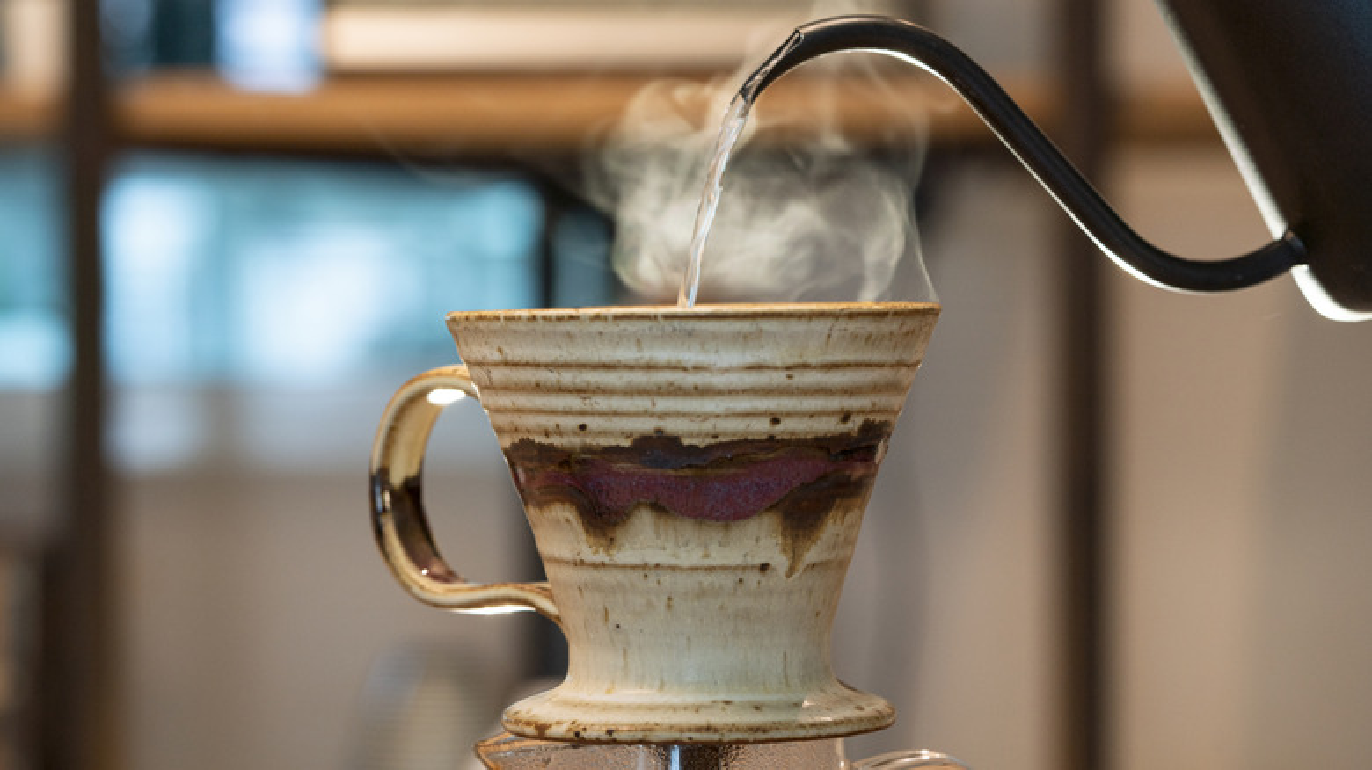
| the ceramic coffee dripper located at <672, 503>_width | 0.12 m |
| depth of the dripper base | 0.58 m |
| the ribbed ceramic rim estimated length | 0.12 m |
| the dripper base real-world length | 0.09 m |
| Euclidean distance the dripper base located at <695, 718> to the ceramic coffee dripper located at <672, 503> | 0.05 m |
